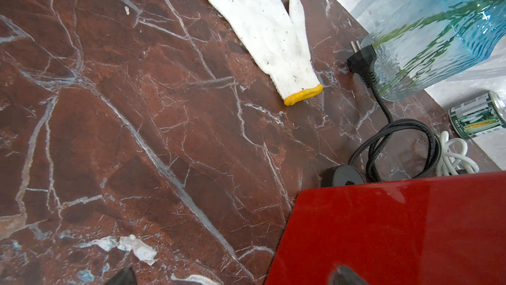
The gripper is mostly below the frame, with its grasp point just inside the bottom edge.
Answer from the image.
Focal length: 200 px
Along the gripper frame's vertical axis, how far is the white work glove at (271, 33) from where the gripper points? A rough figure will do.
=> Go 11 centimeters up.
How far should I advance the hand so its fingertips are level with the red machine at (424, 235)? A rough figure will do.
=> The red machine at (424, 235) is 2 centimeters ahead.
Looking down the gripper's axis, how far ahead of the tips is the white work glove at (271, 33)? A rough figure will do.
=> I'd say 24 centimeters.
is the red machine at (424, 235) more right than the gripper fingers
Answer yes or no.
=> Yes
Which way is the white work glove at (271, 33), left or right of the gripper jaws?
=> Right, I think.
